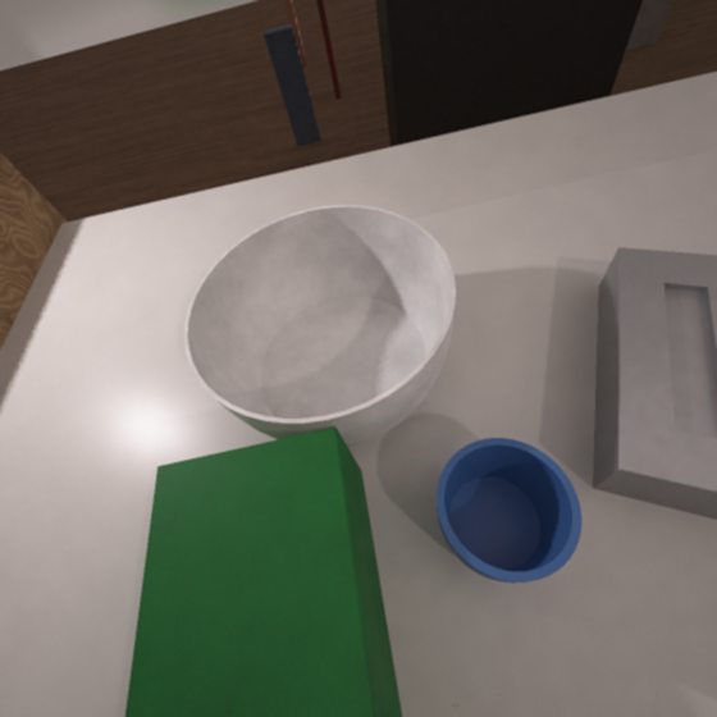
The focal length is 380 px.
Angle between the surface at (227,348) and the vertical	12 degrees
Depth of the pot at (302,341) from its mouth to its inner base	3.3 inches
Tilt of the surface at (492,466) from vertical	7 degrees
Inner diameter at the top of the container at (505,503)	2.5 inches
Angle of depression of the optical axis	57 degrees
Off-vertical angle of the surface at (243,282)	5 degrees
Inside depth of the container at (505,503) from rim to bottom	2.1 inches
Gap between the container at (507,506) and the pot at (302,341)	1.5 inches
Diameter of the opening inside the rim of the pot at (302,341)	7.0 inches
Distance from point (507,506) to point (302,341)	8.2 inches
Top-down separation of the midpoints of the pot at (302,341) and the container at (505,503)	6.5 inches
